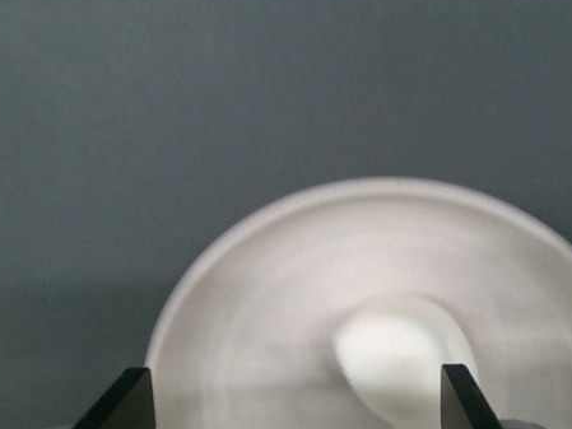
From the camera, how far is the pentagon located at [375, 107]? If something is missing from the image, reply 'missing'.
missing
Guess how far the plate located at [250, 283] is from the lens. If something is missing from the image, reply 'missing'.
About 21.3 centimetres.
